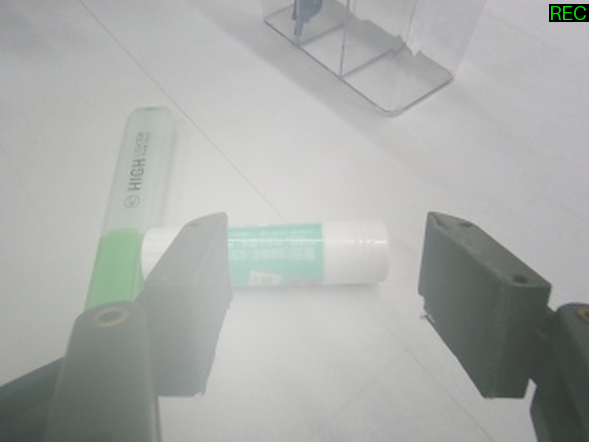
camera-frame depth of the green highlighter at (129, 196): 7.1 inches
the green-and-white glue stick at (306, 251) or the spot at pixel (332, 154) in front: The green-and-white glue stick at (306, 251)
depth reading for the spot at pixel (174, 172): 8.1 inches
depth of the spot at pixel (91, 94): 9.4 inches
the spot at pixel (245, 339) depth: 6.3 inches
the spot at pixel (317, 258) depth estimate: 6.0 inches
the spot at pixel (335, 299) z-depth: 6.6 inches
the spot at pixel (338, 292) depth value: 6.7 inches
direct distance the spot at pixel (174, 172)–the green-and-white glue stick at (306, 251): 3.7 inches
